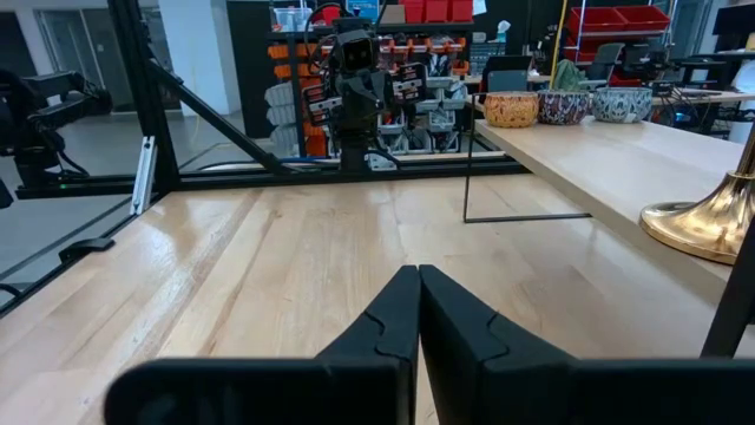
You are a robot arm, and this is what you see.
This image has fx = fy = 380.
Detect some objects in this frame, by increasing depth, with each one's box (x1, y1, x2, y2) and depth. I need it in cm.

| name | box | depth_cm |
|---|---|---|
| brass lamp base | [639, 172, 755, 264] | 16.5 |
| orange patterned bowl | [485, 92, 539, 128] | 43.7 |
| black patterned bowl | [538, 90, 590, 125] | 44.1 |
| blue patterned bowl | [592, 87, 652, 123] | 45.0 |
| red storage bin | [567, 7, 628, 37] | 420.5 |
| red storage bin | [565, 37, 611, 53] | 432.5 |

